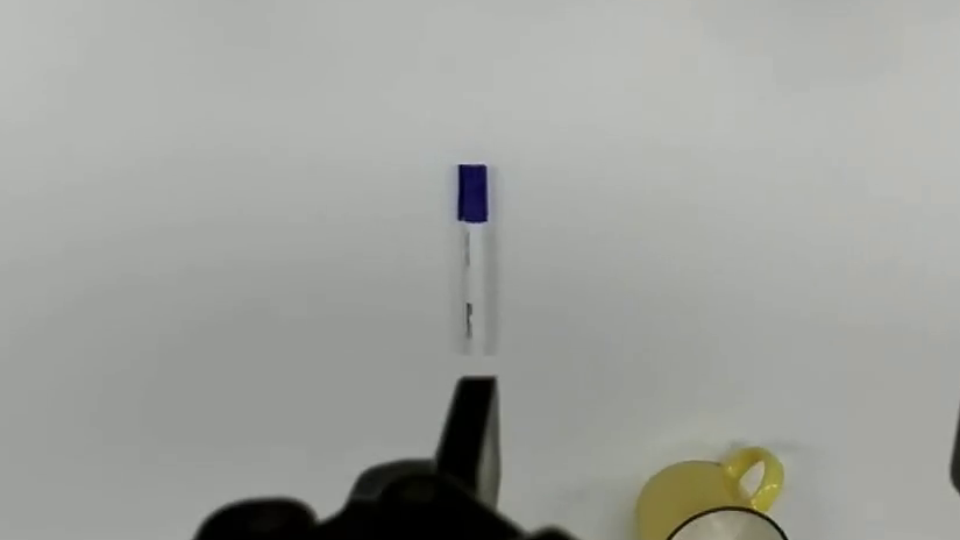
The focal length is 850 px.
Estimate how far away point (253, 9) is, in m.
0.523
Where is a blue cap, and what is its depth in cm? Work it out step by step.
Position in the image: (471, 170)
Opposite edges: (473, 164), (473, 222)
Size in the image = 222 - 164 = 58 px
Actual size ≈ 3.8 cm
Distance from the camera = focal length · actual size / size in the image = 850 · 3.8 / 58 = 55.7 cm
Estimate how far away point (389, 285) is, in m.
0.579
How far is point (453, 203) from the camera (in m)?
0.570
